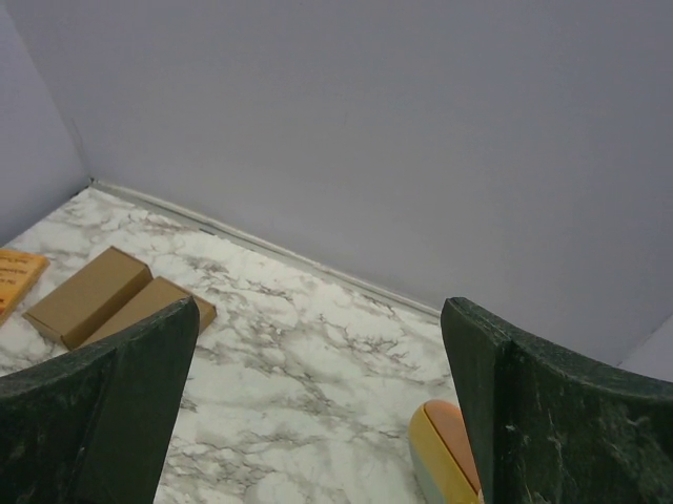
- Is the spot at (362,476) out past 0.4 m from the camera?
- Yes
